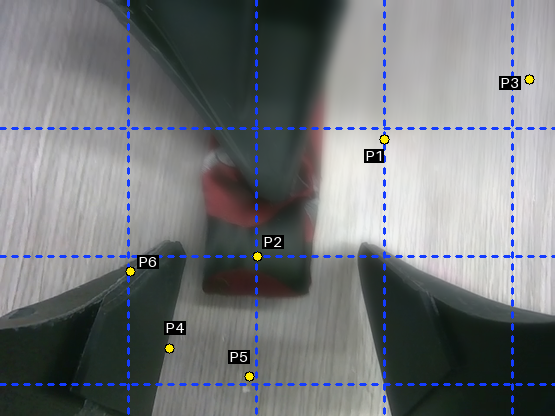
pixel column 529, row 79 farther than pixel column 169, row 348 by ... 3.7 centimetres
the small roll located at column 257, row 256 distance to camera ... 13.5 centimetres
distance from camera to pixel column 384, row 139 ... 17.1 centimetres
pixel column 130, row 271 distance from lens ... 10.7 centimetres
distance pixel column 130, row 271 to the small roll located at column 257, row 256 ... 4.7 centimetres
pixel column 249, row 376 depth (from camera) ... 15.0 centimetres
